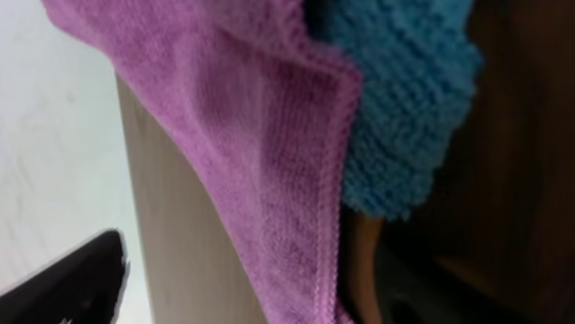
- vertical gripper-frame offset to the purple cloth at <184, 5>? Round it.
- Up by 6 cm
